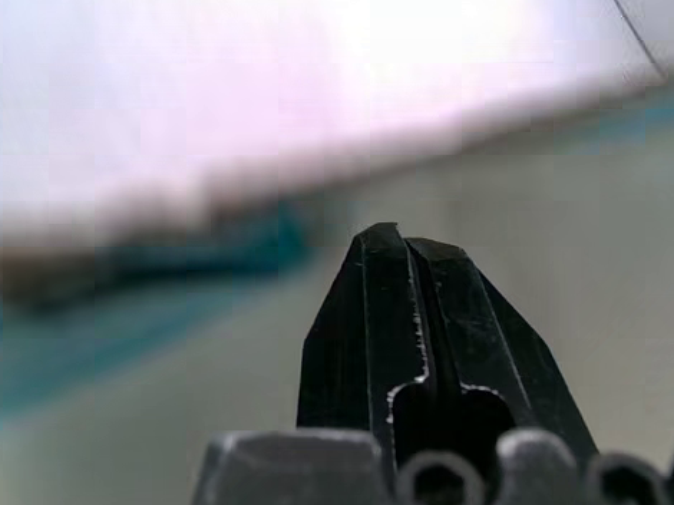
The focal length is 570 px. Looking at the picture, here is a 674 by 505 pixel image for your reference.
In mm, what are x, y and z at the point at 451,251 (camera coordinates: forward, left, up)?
(80, -16, 0)

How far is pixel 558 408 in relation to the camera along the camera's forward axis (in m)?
0.060

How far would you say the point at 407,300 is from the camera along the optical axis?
0.228ft

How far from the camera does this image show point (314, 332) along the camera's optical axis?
7.0 cm

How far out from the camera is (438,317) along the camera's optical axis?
0.069 m

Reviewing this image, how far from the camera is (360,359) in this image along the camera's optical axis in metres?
0.063

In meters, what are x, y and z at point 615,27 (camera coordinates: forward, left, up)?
(0.125, -0.064, 0.052)

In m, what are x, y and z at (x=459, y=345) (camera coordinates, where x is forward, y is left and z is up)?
(0.065, -0.014, -0.011)

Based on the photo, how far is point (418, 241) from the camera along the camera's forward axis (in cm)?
8.4

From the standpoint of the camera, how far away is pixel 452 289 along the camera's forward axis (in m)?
0.072

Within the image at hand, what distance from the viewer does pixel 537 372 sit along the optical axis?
0.064 m

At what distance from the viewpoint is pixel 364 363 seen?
6.3 cm
